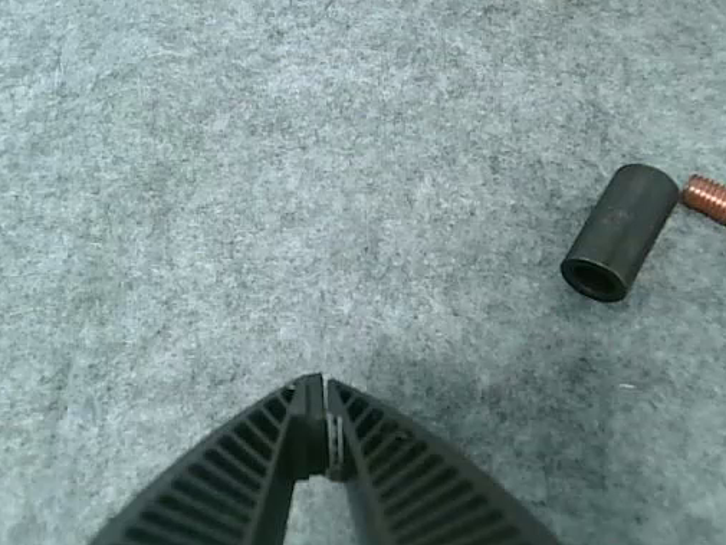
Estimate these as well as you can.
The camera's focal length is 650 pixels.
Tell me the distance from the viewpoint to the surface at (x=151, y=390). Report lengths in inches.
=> 7 inches
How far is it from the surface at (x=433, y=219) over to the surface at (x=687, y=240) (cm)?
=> 7 centimeters
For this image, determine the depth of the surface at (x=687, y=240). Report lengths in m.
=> 0.18 meters
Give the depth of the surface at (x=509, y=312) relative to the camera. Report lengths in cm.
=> 17 centimeters
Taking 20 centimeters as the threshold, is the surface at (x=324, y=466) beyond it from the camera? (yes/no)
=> No
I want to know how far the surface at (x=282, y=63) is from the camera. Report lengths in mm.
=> 211 millimeters
